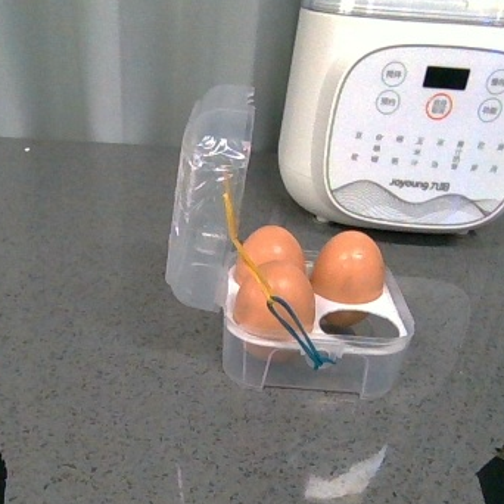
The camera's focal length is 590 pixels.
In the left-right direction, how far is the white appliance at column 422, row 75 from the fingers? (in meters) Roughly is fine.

right: 0.16m

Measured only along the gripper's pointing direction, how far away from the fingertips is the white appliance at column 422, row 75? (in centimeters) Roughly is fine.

38cm

